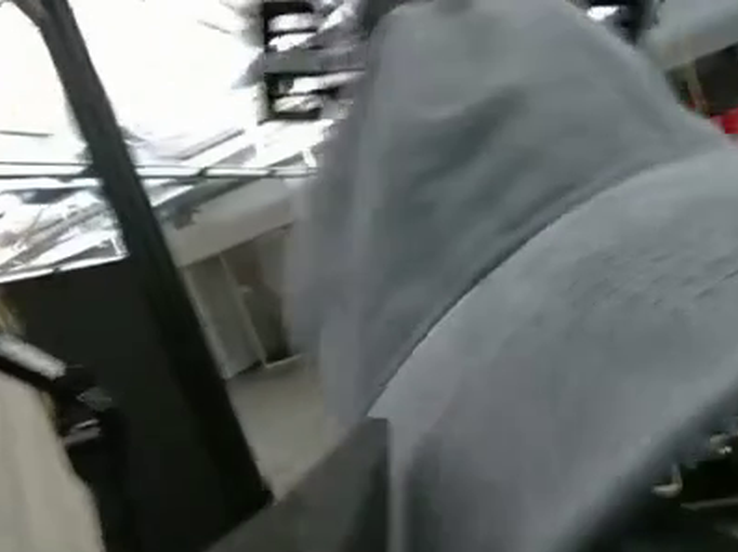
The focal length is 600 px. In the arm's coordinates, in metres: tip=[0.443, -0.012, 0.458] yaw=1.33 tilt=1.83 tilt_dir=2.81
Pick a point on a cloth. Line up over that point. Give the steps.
Cloth: pixel (579, 268)
Spot straight below the gripper: (443, 440)
Offset right in the image ≈ 0.030 m
Offset up in the image ≈ -0.011 m (measured in the arm's xy plane; from this camera angle, the point appears above the landing spot)
Image right, in the arm's axes = (cos(yaw), sin(yaw)) = (cos(1.33), sin(1.33)) = (0.238, 0.971)
Image up, in the arm's axes = (-sin(yaw), cos(yaw)) = (-0.971, 0.238)
Move = offset right * image right + offset up * image up = 0.030 * (0.238, 0.971) + (-0.011) * (-0.971, 0.238) = (0.018, 0.027) m
New position = tip + move = (0.443, -0.012) + (0.018, 0.027) = (0.461, 0.015) m
Distance to move = sqrt(0.018^2 + 0.027^2) = 0.032 m
Lined up to begin with (within 0.02 m)? 0.032 >= 0.02, so no
